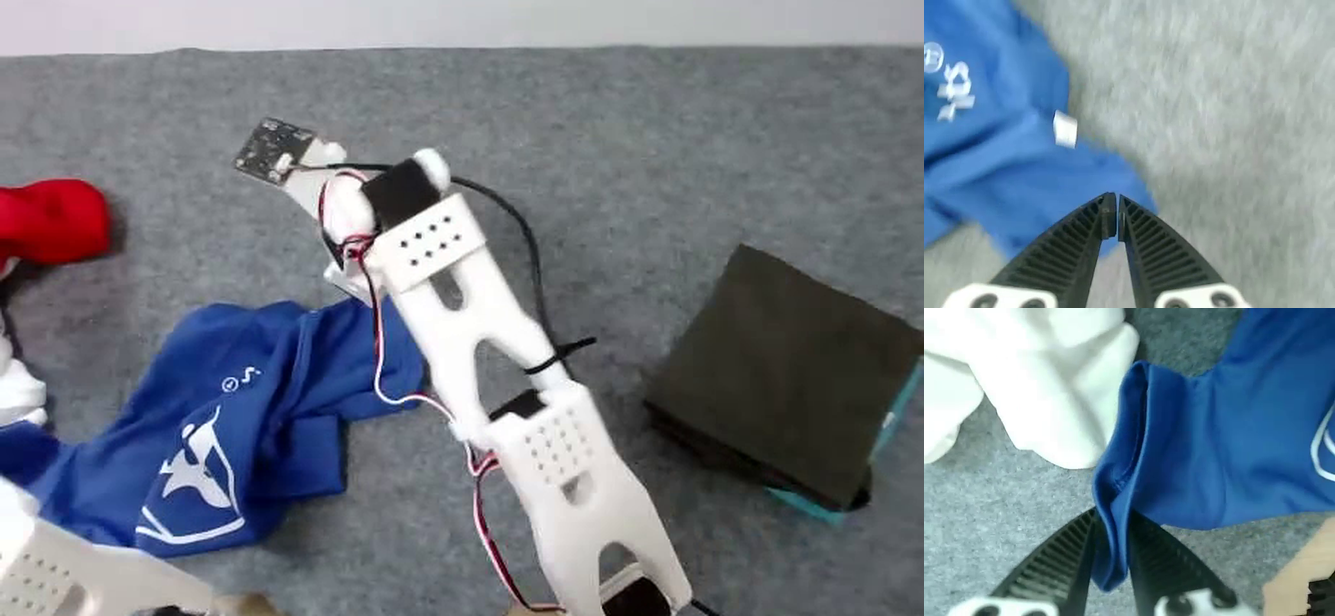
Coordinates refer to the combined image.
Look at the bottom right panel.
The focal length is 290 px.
What's the z-distance of the blue shirt seen at x=1213, y=436 from the camera?
A. 342 mm
B. 163 mm
C. 78 mm
D. 717 mm
B.
Is the point at x=1043, y=460 in excess of 100 mm from the lens?
A. Yes
B. No
A.
i need the depth for the point at x=1004, y=353
A. 223 mm
B. 66 mm
C. 36 mm
D. 122 mm
D.
